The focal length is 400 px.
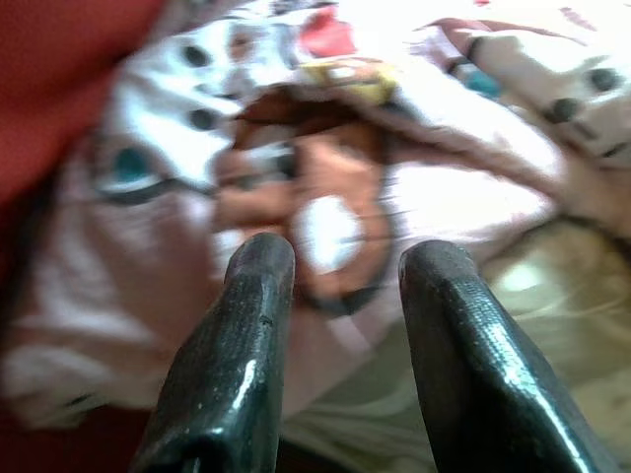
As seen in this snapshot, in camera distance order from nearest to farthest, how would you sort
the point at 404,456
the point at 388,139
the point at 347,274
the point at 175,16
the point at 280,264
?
1. the point at 280,264
2. the point at 347,274
3. the point at 388,139
4. the point at 404,456
5. the point at 175,16

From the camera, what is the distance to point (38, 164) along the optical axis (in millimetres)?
256

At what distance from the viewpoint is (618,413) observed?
0.242m

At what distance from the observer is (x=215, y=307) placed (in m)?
0.069

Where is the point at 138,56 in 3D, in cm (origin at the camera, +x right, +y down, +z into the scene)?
(-13.4, -13.7, 29.9)

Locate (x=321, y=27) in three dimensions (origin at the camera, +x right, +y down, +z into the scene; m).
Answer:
(0.006, -0.190, 0.356)

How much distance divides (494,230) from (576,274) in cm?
7.1

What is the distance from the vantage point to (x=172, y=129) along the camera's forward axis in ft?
0.880

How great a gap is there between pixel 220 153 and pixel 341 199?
0.091m

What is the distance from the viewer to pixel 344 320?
0.660ft

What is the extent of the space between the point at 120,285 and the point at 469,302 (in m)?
0.230

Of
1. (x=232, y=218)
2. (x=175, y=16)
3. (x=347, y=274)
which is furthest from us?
(x=175, y=16)

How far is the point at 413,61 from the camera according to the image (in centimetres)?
32.3

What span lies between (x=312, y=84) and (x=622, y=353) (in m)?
0.260

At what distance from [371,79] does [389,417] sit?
22.5cm

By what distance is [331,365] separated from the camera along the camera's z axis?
0.206 meters

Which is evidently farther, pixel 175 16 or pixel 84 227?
pixel 175 16

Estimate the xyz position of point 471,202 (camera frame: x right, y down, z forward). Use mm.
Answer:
(96, -21, 243)

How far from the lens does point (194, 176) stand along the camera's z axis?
0.252 m

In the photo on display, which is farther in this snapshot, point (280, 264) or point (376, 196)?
point (376, 196)

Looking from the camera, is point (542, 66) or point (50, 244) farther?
point (542, 66)

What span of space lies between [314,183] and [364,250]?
0.167ft

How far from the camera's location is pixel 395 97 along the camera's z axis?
0.257 meters
